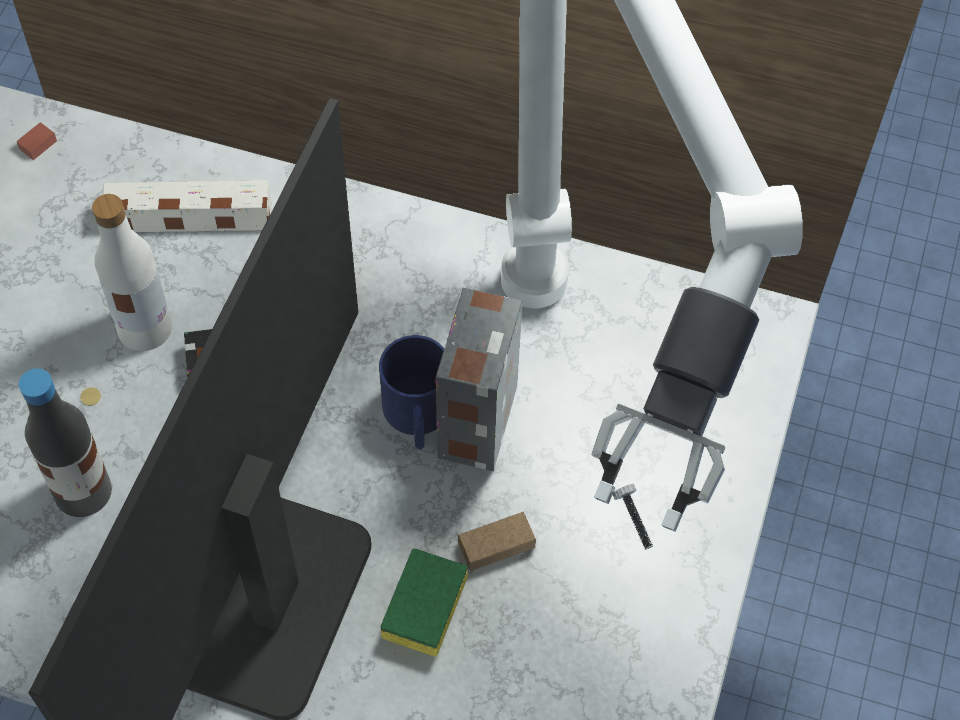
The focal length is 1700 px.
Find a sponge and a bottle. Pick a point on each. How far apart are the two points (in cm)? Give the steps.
Sponge: at (424, 602), depth ≈ 167.9 cm
Bottle: at (63, 448), depth ≈ 163.2 cm
Difference across the image ≈ 37.9 cm
Depth difference = 167.9 - 163.2 = 4.7 cm
Straight-line distance = sqrt(difference across the image^2 + depth difference^2) = sqrt(37.9^2 + 4.7^2) = 38.2 cm
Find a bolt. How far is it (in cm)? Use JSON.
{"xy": [633, 512], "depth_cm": 135.0}
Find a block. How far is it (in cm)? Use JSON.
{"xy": [36, 141], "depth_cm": 197.7}
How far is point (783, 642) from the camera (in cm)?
249.7
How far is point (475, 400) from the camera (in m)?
1.662
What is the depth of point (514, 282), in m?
1.863
